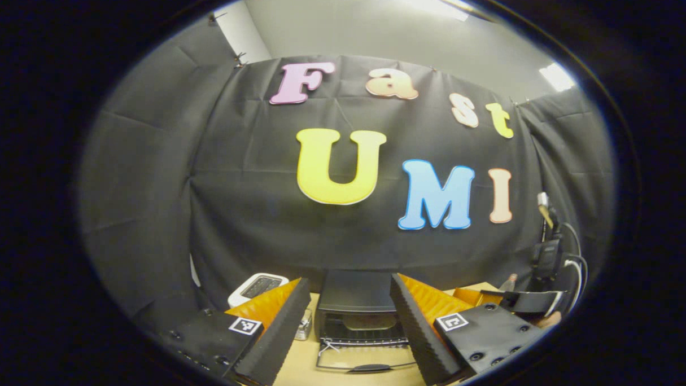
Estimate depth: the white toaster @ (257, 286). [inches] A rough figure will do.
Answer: 17
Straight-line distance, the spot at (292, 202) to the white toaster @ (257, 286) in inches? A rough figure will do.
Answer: 15
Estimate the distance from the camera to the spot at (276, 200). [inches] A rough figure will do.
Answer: 26
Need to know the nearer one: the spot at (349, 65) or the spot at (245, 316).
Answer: spot at (245, 316)
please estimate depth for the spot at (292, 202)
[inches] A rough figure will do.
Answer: 26
